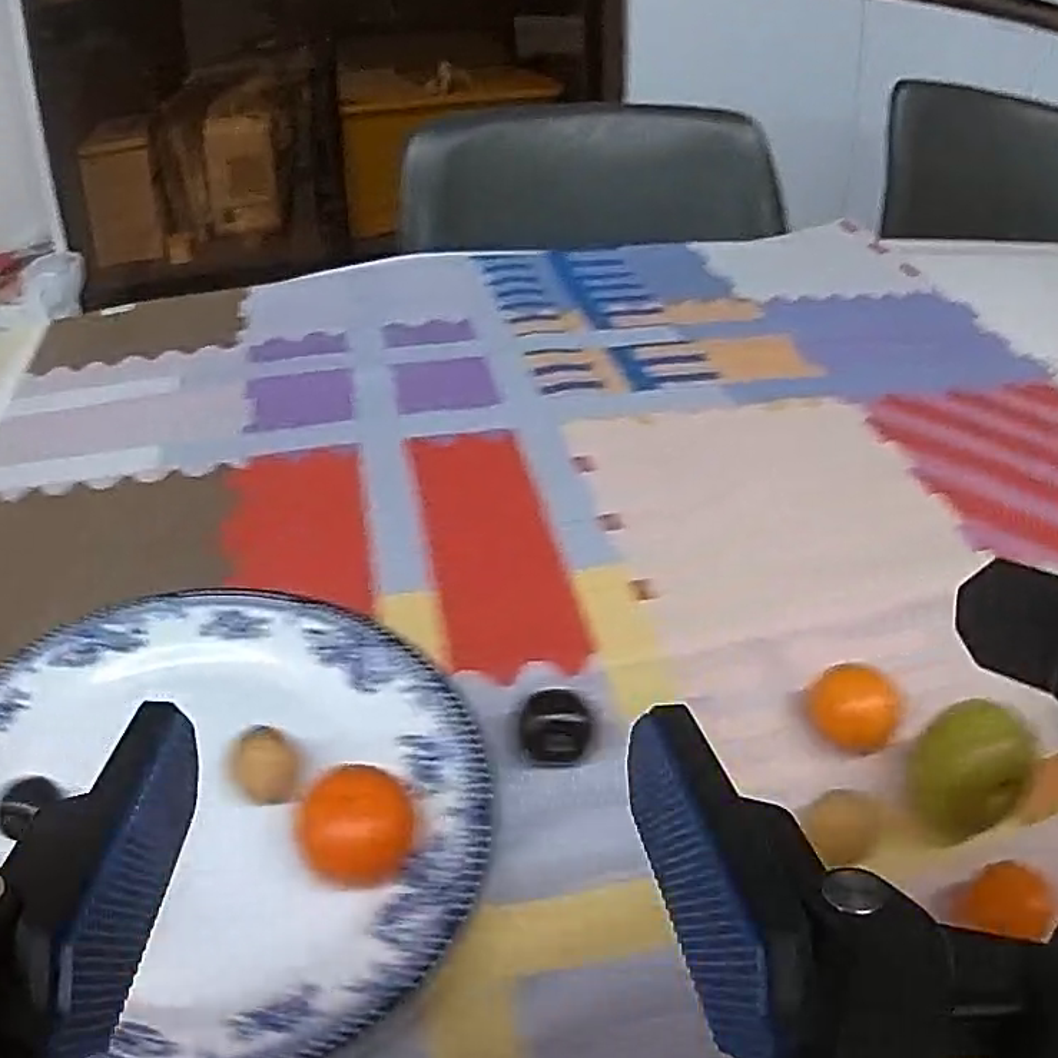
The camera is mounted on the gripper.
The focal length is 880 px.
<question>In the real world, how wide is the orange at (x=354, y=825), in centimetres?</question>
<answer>Around 3.7 centimetres</answer>
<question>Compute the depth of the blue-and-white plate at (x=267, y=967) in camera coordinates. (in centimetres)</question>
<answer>Around 24.4 centimetres</answer>
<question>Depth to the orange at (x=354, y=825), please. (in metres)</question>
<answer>Around 0.254 metres</answer>
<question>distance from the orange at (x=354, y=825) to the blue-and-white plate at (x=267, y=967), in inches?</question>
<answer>Around 2.2 inches</answer>
